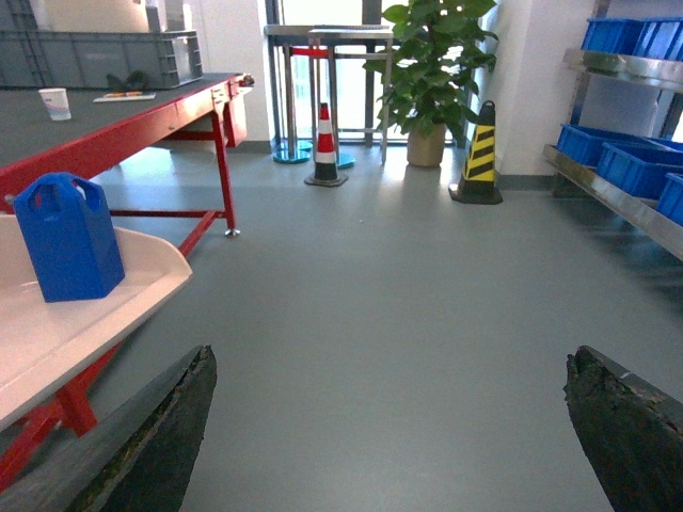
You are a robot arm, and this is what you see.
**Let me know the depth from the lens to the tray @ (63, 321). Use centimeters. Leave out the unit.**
28.1

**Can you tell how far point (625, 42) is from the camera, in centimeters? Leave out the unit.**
189.0

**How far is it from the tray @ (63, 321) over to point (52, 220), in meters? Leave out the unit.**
0.068

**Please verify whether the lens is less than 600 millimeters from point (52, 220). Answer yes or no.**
yes

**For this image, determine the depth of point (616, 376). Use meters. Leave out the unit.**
0.084

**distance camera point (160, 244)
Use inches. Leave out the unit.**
13.1

